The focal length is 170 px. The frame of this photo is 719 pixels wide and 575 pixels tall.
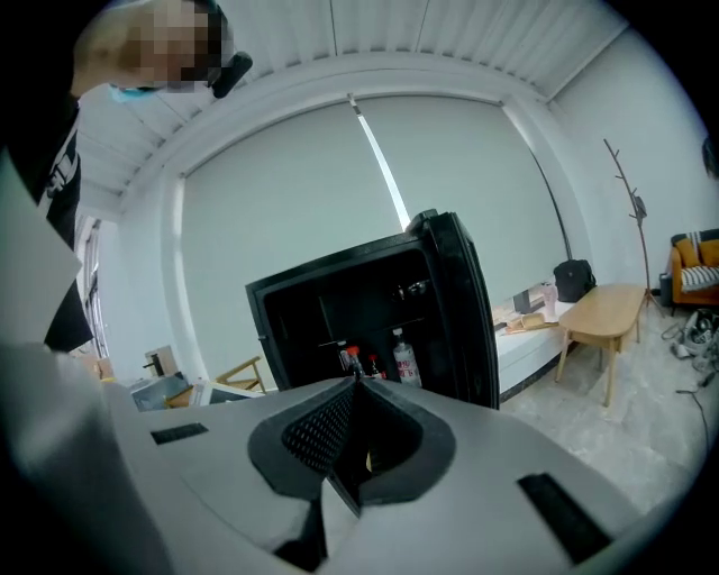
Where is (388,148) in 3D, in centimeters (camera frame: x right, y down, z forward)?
(20.9, -103.9, 104.8)

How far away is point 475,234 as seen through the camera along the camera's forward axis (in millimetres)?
1049

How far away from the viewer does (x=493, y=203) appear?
1050mm

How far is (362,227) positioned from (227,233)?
1003 millimetres

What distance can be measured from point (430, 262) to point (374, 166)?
111.6 cm

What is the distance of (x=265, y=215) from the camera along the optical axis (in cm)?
104.8

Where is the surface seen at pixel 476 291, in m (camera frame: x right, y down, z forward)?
(0.174, 0.005, 0.223)

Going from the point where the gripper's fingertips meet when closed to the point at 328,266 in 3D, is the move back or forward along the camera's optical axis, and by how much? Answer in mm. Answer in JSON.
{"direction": "forward", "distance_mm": 191}

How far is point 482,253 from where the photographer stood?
1048mm

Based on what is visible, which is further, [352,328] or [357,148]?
[357,148]

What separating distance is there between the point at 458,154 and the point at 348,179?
3.092ft

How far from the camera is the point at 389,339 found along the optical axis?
22.94 inches

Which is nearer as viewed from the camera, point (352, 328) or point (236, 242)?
point (352, 328)

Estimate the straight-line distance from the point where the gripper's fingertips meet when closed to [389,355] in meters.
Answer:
0.522

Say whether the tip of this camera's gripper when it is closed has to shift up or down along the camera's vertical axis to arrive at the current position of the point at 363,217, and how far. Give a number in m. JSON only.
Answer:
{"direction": "up", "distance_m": 0.512}

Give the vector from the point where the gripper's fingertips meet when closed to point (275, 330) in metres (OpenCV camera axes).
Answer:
(-0.163, 0.033, 0.210)

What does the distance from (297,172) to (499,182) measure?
1.630 meters

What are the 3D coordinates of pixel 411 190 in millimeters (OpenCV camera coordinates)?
(355, -674, 1048)

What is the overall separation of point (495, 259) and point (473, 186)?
58.6 cm

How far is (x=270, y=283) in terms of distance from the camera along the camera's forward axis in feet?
0.999

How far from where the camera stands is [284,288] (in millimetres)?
303

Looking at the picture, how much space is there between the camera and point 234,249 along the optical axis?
1.045 metres

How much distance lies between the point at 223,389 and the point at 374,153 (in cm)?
144.8

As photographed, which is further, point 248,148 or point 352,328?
point 248,148

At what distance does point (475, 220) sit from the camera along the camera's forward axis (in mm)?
1050
